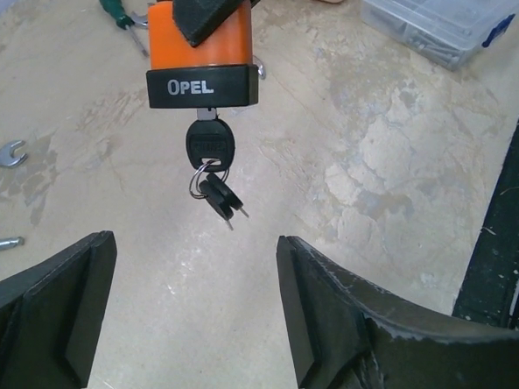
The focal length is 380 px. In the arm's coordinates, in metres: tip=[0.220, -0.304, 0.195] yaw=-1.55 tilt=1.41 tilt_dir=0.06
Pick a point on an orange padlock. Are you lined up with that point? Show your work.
Orange padlock: pixel (201, 47)
Spot straight below the gripper: (252, 332)
Error right in the image ≈ 0.013 m, after correcting for the viewing angle (in raw pixels, the point is left of the landing spot)
Error up in the image ≈ 0.059 m
Image right, in the arm's axes = (cos(yaw), sin(yaw)) = (cos(-1.55), sin(-1.55)) = (0.021, -1.000)
Image up, in the arm's axes = (-sin(yaw), cos(yaw)) = (1.000, 0.021)
Move = error right * image right + error up * image up = 0.013 * (0.021, -1.000) + 0.059 * (1.000, 0.021) = (0.059, -0.012) m
Goal = tip + move = (0.220, -0.304) + (0.059, -0.012) = (0.279, -0.316) m
Distance to move = sqrt(0.059^2 + (-0.012)^2) = 0.060 m
Lined up (within 0.02 m)? 0.060 >= 0.02, so no
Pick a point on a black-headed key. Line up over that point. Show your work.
Black-headed key: pixel (210, 144)
Spot straight below the gripper: (252, 332)
Error right in the image ≈ 0.009 m, after correcting for the viewing angle (in raw pixels, the point is left of the landing spot)
Error up in the image ≈ 0.038 m
Image right, in the arm's axes = (cos(yaw), sin(yaw)) = (cos(-1.55), sin(-1.55)) = (0.021, -1.000)
Image up, in the arm's axes = (-sin(yaw), cos(yaw)) = (1.000, 0.021)
Move = error right * image right + error up * image up = 0.009 * (0.021, -1.000) + 0.038 * (1.000, 0.021) = (0.038, -0.008) m
Goal = tip + move = (0.220, -0.304) + (0.038, -0.008) = (0.258, -0.312) m
Distance to move = sqrt(0.038^2 + (-0.008)^2) = 0.039 m
Lined up to begin with (within 0.02 m)? 0.039 >= 0.02, so no
